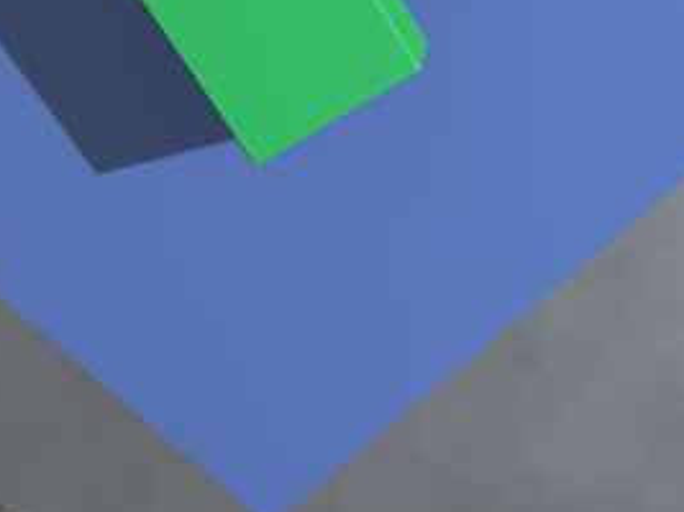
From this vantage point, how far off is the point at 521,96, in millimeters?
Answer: 270 mm.
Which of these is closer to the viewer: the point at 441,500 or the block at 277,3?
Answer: The block at 277,3.
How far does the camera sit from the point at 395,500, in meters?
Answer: 0.312 m.
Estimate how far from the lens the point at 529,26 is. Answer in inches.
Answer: 10.4 in.
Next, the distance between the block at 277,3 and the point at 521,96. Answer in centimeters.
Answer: 6.4 cm.
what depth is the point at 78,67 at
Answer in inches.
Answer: 11.0 in.
